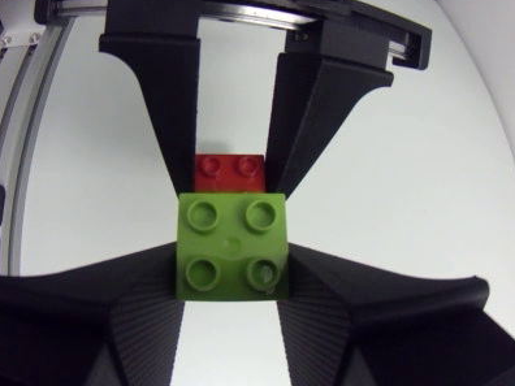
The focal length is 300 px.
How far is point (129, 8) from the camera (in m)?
0.076
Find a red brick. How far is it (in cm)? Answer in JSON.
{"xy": [230, 172], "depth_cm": 12.9}
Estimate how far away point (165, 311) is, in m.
0.071
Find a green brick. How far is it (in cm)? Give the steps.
Position in the image: (233, 247)
Opposite edges: (176, 246), (288, 246)
Span in the image = 288 − 176 = 112 px
Physical span ≈ 3.2 cm
Depth = focal length × physical span / span in the image = 300 × 3.2 / 112 = 8.6 cm
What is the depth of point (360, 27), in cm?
9.8
